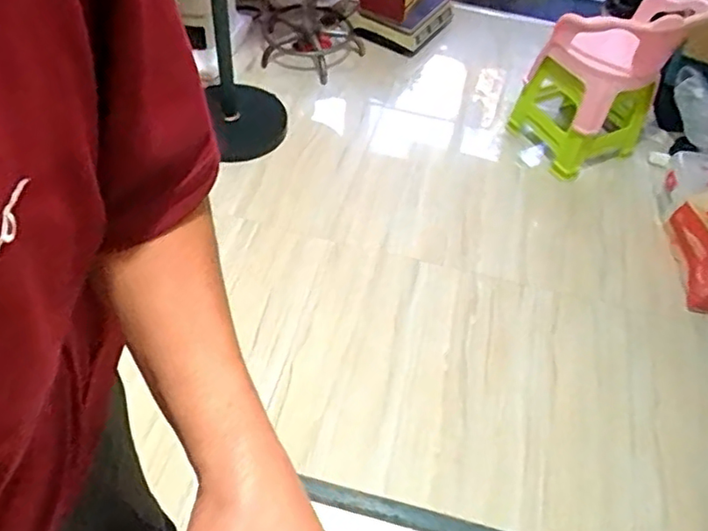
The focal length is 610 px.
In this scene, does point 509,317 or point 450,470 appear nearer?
point 450,470

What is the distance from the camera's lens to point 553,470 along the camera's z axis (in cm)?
136.9

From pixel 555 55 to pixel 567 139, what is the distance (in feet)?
0.826

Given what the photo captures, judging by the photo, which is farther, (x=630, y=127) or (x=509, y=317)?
(x=630, y=127)

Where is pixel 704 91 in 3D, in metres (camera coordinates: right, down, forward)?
(1.093, -0.543, 1.878)

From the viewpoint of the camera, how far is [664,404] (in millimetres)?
1368

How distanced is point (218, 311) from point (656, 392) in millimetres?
1378

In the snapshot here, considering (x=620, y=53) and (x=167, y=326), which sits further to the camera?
(x=620, y=53)

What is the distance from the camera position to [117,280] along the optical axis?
0.297 m

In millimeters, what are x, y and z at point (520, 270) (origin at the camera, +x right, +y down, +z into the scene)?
(449, 13, 1643)

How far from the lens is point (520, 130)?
2013 millimetres

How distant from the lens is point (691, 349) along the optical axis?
144.3cm

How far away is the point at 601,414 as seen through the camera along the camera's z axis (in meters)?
1.426

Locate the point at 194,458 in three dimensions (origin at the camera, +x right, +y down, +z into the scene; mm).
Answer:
(-71, 86, 277)

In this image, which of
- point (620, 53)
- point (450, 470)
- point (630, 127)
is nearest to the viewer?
point (450, 470)

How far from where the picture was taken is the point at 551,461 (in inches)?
54.66

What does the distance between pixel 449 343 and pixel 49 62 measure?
134.2cm

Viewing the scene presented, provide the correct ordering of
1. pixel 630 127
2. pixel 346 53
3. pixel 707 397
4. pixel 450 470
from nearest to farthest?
pixel 450 470, pixel 707 397, pixel 630 127, pixel 346 53

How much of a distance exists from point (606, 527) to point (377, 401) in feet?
1.799

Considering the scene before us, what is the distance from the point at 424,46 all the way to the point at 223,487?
87.00 inches

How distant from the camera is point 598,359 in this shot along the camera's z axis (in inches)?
58.34

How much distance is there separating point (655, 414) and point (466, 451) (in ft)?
1.561

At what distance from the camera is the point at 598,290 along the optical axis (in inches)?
61.68
